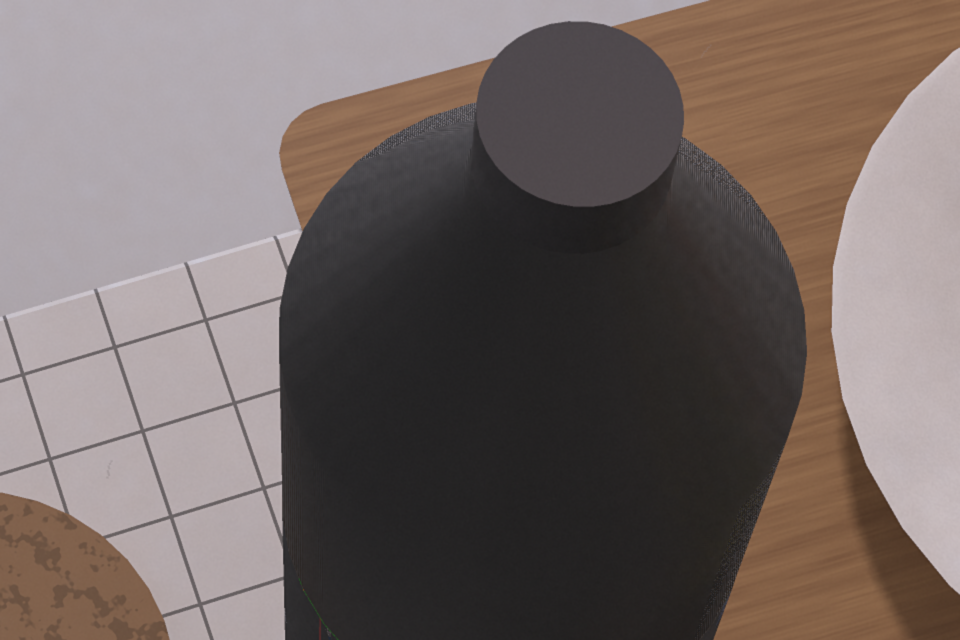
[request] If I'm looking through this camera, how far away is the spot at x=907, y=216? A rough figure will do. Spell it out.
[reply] Seventy-nine centimetres
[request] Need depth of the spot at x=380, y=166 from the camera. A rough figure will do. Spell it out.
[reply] Fifty-two centimetres
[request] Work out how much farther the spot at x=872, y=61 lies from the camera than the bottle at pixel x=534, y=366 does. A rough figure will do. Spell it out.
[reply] Thirty-three centimetres
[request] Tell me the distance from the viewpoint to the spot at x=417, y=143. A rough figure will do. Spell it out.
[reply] Fifty-two centimetres
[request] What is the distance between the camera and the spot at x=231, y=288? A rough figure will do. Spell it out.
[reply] Seventy-nine centimetres
